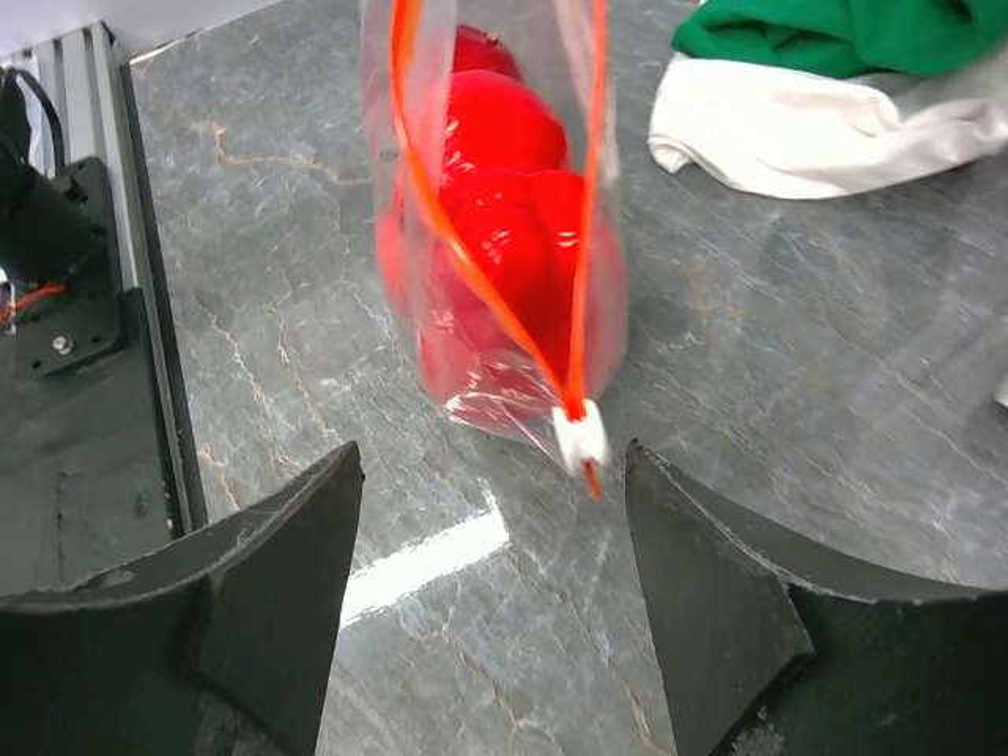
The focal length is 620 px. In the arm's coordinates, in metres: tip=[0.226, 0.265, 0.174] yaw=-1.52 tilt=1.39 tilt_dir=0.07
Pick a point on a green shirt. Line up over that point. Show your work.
Green shirt: at (827, 38)
Where the gripper would land: (539, 594)
Gap right in the picture ≈ 0.194 m
Gap up in the picture ≈ 0.314 m
Picture right, in the arm's axes = (cos(yaw), sin(yaw)) = (cos(-1.52), sin(-1.52)) = (0.051, -0.999)
Picture up, in the arm's axes = (-sin(yaw), cos(yaw)) = (0.999, 0.051)
Move = gap right × picture right + gap up × picture up = 0.194 × (0.051, -0.999) + 0.314 × (0.999, 0.051) = (0.324, -0.178) m
Goal = tip + move = (0.226, 0.265) + (0.324, -0.178) = (0.550, 0.087) m
Length of the move = √(0.324² + (-0.178)²) = 0.370 m
Already lined up (within 0.02 m)? 0.370 ≥ 0.02, so no
